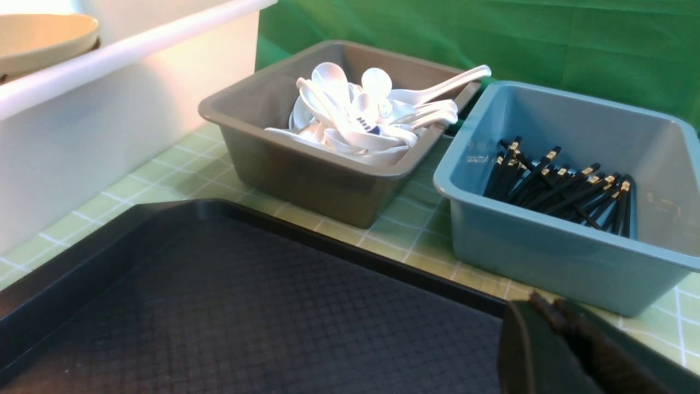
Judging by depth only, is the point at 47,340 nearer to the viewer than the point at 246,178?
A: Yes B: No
A
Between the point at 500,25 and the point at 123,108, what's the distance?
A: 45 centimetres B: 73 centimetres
A
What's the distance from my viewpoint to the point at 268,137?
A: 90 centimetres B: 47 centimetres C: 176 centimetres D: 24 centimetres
B
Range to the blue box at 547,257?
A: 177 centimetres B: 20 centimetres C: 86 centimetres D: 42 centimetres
D
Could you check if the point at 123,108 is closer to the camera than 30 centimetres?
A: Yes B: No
B
